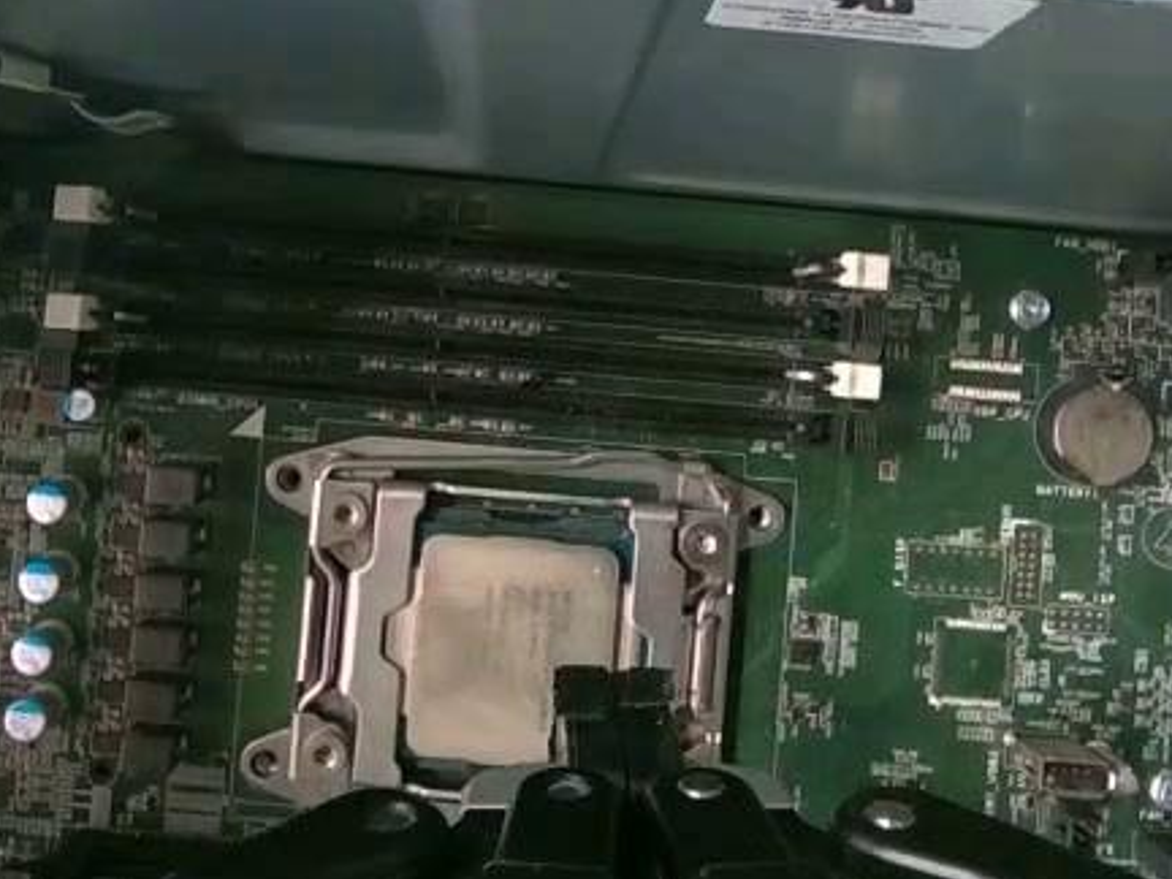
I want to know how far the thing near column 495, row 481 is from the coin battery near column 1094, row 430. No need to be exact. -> Straight-line distance, the thing near column 495, row 481 to the coin battery near column 1094, row 430: 12 centimetres.
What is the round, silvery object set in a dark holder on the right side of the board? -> It is a coin cell battery.
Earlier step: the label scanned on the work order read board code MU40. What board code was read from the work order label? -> The board code was MU40.
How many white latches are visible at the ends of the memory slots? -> Four white latches
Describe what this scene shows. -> A black two-fingered gripper is held over a green computer motherboard. A processor sits in a metal socket frame in the middle, with long dark memory slots above it. A grey metal panel runs along the top of the view.
